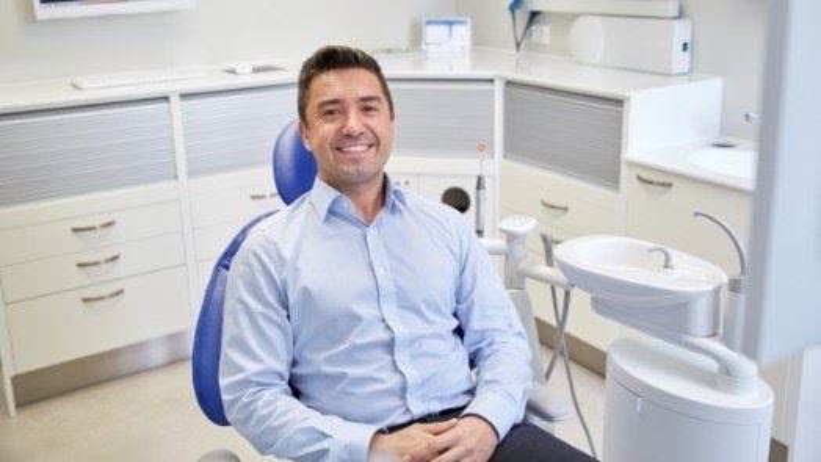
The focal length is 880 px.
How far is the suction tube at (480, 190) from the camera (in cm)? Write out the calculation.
Edge pixels: (481, 143), (479, 236)
Physical size ≈ 21.0 cm
Size in the image = √((481 - 479)² + (236 - 143)²) = 93 px
Distance = focal length × physical size / size in the image = 880 × 21.0 / 93 = 198.7 cm
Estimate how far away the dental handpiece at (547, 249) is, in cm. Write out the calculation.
Edge pixels: (544, 231), (551, 266)
Physical size ≈ 7.8 cm
Size in the image = √((551 - 544)² + (266 - 231)²) = 36 px
Distance = focal length × physical size / size in the image = 880 × 7.8 / 36 = 190.7 cm
